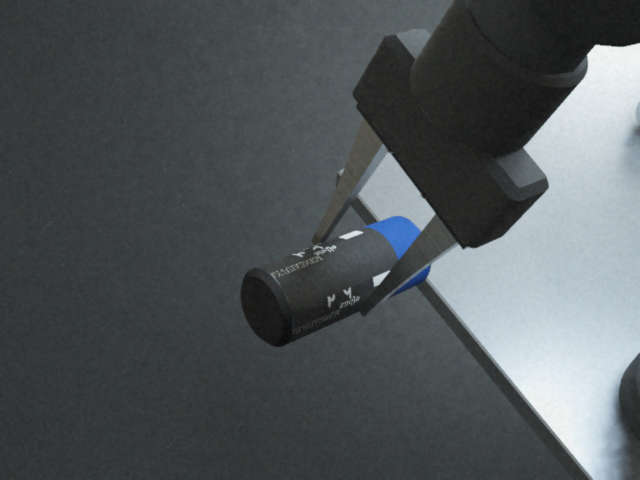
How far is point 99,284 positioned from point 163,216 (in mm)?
189

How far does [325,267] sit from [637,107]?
473 mm

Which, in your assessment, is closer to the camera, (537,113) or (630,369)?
(537,113)

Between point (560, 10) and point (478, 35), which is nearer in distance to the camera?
point (560, 10)

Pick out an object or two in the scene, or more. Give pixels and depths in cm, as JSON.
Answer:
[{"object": "can", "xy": [325, 281], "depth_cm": 52.5}]

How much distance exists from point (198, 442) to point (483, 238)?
1.077 metres

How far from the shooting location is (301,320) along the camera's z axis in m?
0.514

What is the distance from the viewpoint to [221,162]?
1733 mm

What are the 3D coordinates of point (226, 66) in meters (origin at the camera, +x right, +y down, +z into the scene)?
(-0.212, -0.394, 1.879)

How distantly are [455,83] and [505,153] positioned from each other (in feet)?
0.162

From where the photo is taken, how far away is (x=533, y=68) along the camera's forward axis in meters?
0.375

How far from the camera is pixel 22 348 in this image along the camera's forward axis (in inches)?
59.01

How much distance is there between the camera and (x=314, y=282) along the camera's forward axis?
1.708 ft

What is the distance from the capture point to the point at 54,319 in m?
1.531

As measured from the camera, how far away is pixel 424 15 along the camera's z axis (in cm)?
198.1

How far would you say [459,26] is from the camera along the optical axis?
0.382 meters

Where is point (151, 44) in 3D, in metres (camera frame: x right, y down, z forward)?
(-0.389, -0.451, 1.910)

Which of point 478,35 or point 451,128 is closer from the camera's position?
point 478,35
